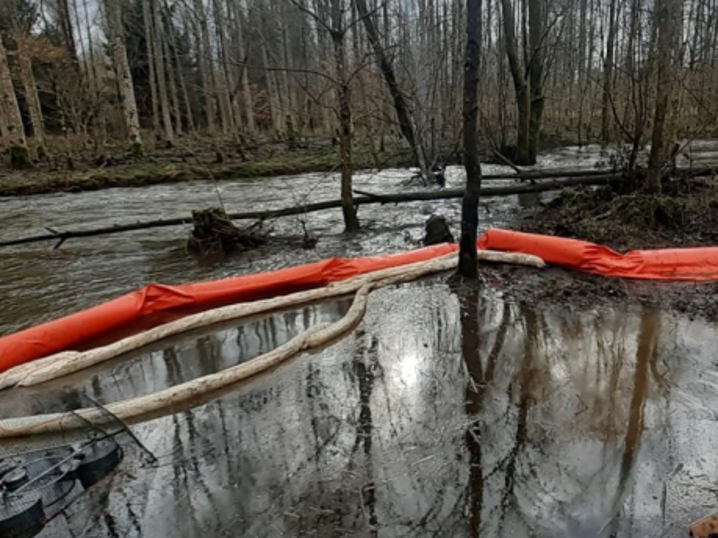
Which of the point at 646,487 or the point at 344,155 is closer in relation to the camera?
the point at 646,487

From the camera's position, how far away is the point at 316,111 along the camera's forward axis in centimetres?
3059

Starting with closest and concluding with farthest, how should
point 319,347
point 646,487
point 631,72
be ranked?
point 646,487 < point 319,347 < point 631,72

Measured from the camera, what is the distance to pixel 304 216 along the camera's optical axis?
996cm

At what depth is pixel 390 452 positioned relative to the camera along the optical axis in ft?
10.2

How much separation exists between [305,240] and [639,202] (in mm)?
4770

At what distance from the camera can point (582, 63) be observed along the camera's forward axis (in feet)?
73.8

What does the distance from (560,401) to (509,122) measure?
15874 mm

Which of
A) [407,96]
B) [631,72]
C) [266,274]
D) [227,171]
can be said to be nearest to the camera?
[266,274]

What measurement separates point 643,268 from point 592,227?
172 cm

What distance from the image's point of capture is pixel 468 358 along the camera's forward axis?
4.21 metres

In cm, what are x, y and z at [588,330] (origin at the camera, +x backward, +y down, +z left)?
(-444, 53, -197)

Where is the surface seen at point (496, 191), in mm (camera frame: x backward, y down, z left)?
(-9391, -1360, -2435)

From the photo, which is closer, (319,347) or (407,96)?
(319,347)

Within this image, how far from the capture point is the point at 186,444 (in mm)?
3469

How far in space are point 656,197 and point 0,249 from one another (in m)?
9.51

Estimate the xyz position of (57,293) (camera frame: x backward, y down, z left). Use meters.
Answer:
(-6.89, 0.28, 3.26)

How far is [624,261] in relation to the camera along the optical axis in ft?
18.6

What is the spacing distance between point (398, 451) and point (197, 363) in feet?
7.00

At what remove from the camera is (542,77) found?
14.9 meters

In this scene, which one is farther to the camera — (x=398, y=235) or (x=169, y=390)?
(x=398, y=235)

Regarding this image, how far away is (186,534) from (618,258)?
16.1 ft

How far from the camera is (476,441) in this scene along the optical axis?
3.09 m
